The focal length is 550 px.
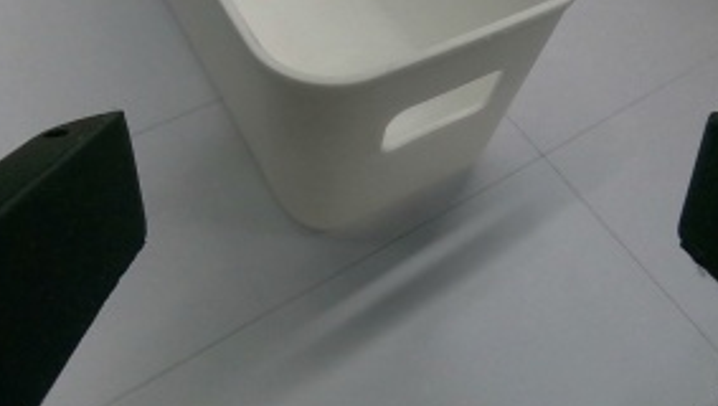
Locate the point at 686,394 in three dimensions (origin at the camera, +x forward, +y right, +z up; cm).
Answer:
(18.6, 11.2, -6.5)

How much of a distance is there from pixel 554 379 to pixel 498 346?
0.021 meters

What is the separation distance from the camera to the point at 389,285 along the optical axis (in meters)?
0.199

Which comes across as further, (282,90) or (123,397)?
(123,397)

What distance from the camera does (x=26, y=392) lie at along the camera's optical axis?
0.216 feet

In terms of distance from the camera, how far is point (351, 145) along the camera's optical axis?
14.9cm

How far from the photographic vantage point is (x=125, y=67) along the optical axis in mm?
239

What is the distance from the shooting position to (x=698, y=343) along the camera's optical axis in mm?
195

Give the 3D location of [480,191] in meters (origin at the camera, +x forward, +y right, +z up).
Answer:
(0.220, 0.049, 0.005)

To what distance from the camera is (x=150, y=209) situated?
208 mm

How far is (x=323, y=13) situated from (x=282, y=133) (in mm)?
130

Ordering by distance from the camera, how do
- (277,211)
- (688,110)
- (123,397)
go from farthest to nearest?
1. (688,110)
2. (277,211)
3. (123,397)

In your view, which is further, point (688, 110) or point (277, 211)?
point (688, 110)

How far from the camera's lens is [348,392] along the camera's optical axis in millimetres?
181

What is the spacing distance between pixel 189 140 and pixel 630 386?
0.187m

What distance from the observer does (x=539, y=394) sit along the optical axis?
0.602 ft

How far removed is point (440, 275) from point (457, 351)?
0.091 feet

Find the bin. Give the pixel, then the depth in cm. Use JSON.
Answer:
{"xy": [326, 143], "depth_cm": 14.5}
